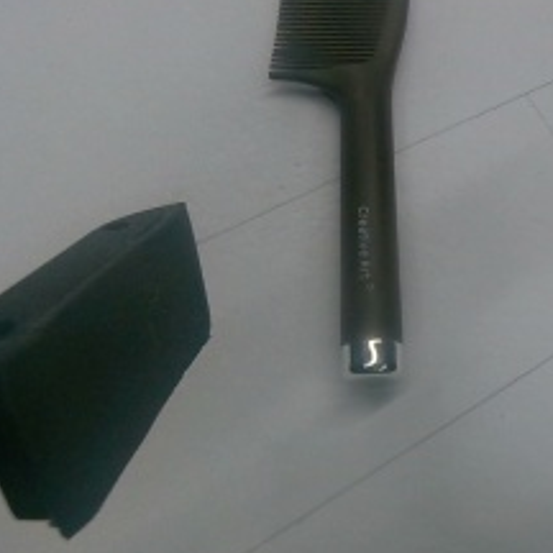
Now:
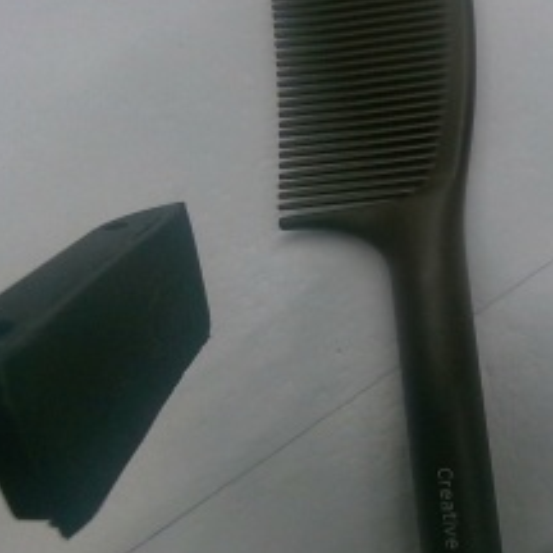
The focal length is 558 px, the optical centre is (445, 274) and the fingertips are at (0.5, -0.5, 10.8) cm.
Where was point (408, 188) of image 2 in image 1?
[358, 58]
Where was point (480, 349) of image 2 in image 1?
[396, 176]
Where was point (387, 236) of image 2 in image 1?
[341, 91]
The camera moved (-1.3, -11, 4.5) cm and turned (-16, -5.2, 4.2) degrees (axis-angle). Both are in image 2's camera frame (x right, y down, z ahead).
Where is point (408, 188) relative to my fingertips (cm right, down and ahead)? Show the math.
In image 1: (358, 58)
Lens distortion: small
Corrected for the turn = (358, 58) rotated by (16, 5.2, -4.2) degrees = (375, -138)
Shift in y = -138 - 188 = -326 px
Pixels from centre = -138 - 274 = -412 px
Depth = (focal length * move down - pixels from centre * move ahead) / shift = (558 * (-11) - (-412) * 4.5) / (-326) = (-6138 - (-1854)) / (-326) = -4284 / (-326) = 13.1 cm
Right of the camera = (x - centre x) * depth / focal length = (408 - 445) * 13.1 / 558 = -0.9 cm
Down from the camera = (y - centre y) * depth / focal length = (188 - 274) * 13.1 / 558 = -2.0 cm
Offset = (right, down, depth) - fingertips = (-0.9, -2.0, 13.1) - (0.5, -0.5, 10.8) = (-1.4, -1.5, 2.3) cm
Would closing now pinch that exact spot? no
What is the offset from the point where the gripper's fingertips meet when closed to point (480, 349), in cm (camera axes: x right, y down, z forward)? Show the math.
In image 1: (396, 176)
Lens distortion: small
Corrected for the turn = (396, 176) rotated by (16, 5.2, -4.2) degrees = (431, 6)
Shift in y = 6 - 349 = -343 px
Pixels from centre = 6 - 274 = -268 px
Depth = (focal length * move down - pixels from centre * move ahead) / shift = (558 * (-11) - (-268) * 4.5) / (-343) = (-6138 - (-1206)) / (-343) = -4932 / (-343) = 14.4 cm
Right of the camera = (x - centre x) * depth / focal length = (480 - 445) * 14.4 / 558 = 0.9 cm
Down from the camera = (y - centre y) * depth / focal length = (349 - 274) * 14.4 / 558 = 1.9 cm
Offset = (right, down, depth) - fingertips = (0.9, 1.9, 14.4) - (0.5, -0.5, 10.8) = (0.4, 2.4, 3.6) cm
Would closing now pinch that exact spot? no
